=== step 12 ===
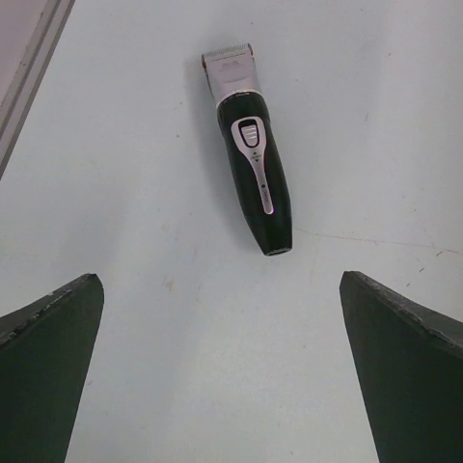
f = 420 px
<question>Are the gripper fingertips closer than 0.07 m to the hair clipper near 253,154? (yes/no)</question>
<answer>No.</answer>
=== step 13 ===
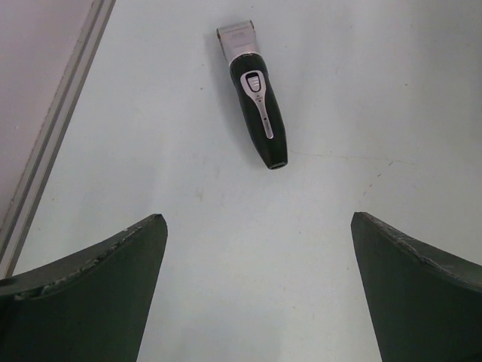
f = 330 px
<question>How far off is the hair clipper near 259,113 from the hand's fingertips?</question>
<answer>About 0.198 m.</answer>
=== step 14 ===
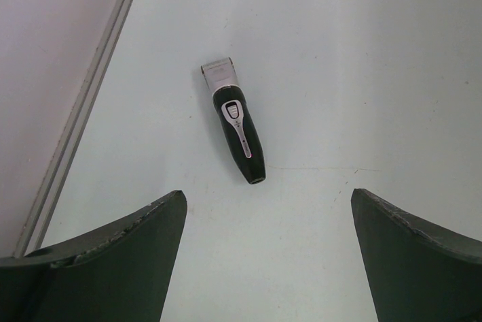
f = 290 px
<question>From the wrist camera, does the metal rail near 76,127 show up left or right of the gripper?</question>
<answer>Left.</answer>
